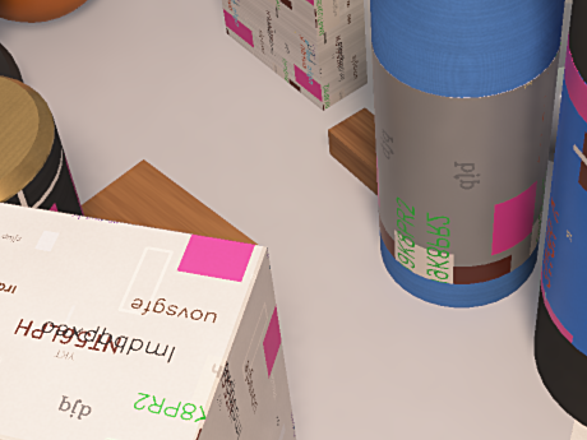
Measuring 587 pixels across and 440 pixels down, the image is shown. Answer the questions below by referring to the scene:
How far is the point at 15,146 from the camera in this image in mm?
378

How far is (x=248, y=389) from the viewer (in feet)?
0.976

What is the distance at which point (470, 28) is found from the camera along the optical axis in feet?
1.223

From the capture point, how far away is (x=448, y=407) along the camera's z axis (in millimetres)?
447

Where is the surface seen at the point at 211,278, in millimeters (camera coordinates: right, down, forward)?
(-19, 14, 289)

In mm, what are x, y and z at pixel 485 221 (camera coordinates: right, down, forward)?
(67, 0, 436)

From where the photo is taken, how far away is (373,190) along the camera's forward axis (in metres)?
0.515

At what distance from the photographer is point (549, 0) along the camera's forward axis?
38.0 cm

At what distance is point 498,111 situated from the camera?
39.6 centimetres

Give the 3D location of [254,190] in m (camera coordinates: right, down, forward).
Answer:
(-0.017, -0.013, 0.522)

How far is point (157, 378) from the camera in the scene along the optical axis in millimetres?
271

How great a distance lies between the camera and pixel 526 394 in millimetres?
448
